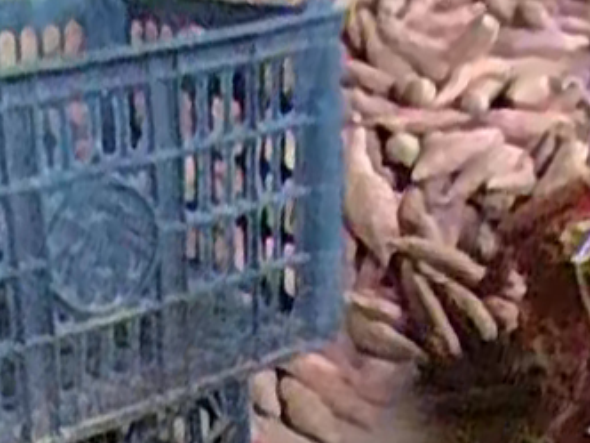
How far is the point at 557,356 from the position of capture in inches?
50.95

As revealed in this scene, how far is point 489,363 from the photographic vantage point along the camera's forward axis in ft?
5.891

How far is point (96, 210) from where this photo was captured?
939 millimetres

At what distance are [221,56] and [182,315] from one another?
21.7cm

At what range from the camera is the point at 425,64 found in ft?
8.232

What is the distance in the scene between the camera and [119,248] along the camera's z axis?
3.179 feet

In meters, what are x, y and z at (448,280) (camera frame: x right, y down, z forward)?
(0.236, 0.091, 1.940)

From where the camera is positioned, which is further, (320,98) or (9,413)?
(320,98)

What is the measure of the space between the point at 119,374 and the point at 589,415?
1.323ft

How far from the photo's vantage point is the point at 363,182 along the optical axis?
2098 millimetres

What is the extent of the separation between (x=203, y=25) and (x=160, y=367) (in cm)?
34.1

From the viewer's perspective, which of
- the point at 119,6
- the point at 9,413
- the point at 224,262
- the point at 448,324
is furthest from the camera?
the point at 448,324

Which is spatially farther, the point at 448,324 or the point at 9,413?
the point at 448,324

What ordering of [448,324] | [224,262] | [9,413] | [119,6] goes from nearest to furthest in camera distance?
[9,413] → [224,262] → [119,6] → [448,324]

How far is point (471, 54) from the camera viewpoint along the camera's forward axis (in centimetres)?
243.1

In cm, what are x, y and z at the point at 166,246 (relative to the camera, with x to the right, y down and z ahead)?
(-10.5, 2.0, 101.0)

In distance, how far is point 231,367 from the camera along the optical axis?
3.609 ft

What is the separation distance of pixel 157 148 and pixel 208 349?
0.684 ft

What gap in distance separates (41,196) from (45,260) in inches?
1.95

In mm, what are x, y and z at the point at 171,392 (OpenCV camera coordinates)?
(-103, 143, 1032)

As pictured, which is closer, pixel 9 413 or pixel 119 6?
pixel 9 413

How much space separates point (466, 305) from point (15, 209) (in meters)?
1.105

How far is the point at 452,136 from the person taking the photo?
7.241ft
